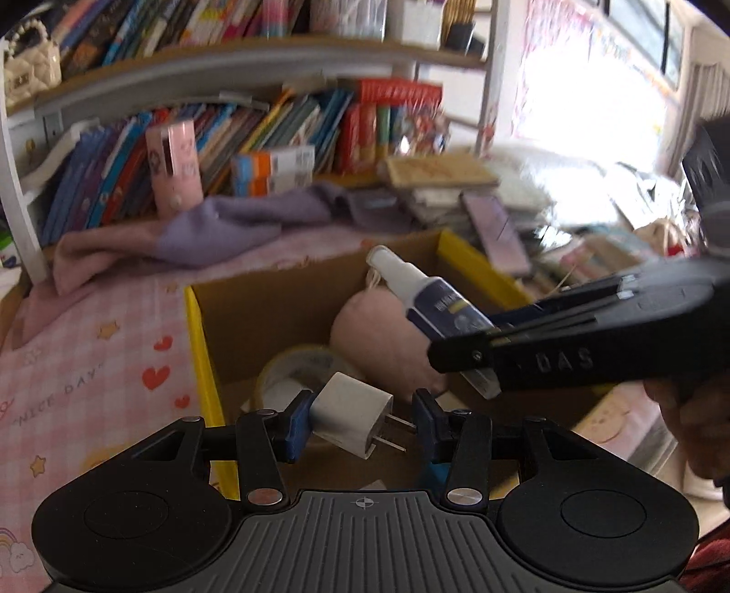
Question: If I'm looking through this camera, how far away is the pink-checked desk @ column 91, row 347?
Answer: 32.0 cm from the camera.

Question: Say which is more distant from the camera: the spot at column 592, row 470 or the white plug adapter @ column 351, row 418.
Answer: I'd go with the white plug adapter @ column 351, row 418.

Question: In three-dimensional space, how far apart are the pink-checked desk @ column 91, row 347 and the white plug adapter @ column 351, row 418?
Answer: About 38.7 cm, straight-line.

